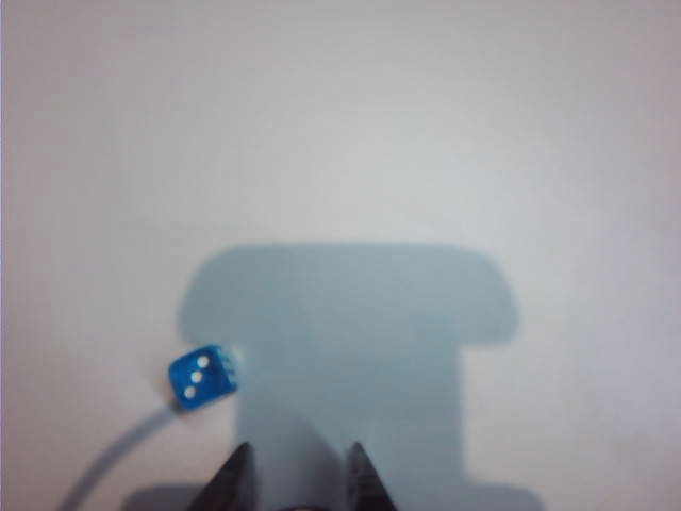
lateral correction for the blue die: left
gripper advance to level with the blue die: 16 millimetres
